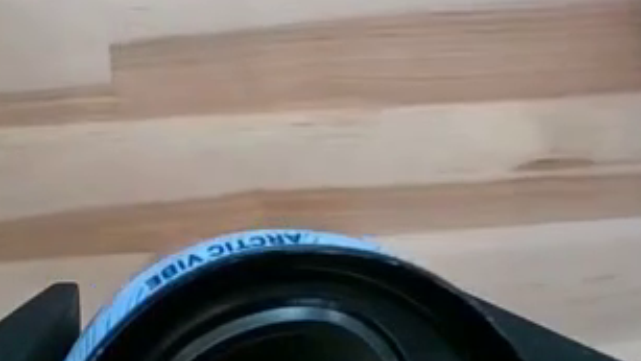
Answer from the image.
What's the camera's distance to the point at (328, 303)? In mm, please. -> About 75 millimetres.
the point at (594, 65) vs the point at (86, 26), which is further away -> The point at (594, 65).
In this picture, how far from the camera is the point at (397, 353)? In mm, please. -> About 76 millimetres.
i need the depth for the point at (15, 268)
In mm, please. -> About 207 millimetres.
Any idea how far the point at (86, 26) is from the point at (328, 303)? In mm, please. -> About 176 millimetres.
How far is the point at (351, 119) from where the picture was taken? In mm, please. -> About 237 millimetres.
